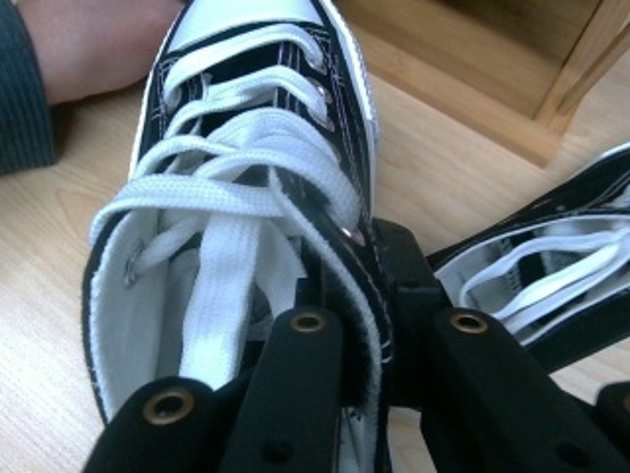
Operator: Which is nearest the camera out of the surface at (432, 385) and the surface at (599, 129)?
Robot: the surface at (432, 385)
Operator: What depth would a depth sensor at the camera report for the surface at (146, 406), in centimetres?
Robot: 5.7 centimeters
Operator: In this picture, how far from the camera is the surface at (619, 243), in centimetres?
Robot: 16.9 centimeters
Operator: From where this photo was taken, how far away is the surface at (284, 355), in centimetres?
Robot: 6.5 centimeters
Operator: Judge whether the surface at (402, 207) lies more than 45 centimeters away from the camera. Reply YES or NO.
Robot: NO
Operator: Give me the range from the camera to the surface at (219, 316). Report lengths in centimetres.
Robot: 9.4 centimeters
